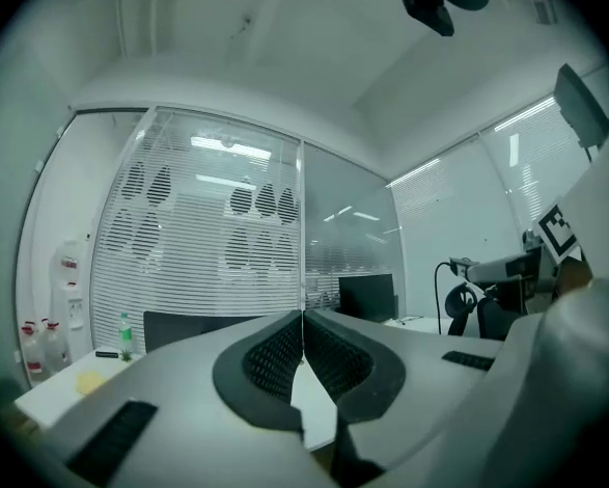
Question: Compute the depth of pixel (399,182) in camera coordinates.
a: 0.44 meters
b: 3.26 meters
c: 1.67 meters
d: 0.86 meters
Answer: c

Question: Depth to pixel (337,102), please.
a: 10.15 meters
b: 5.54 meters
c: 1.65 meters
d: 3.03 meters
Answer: c

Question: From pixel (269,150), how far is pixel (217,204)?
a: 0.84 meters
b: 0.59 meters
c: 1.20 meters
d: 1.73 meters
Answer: b

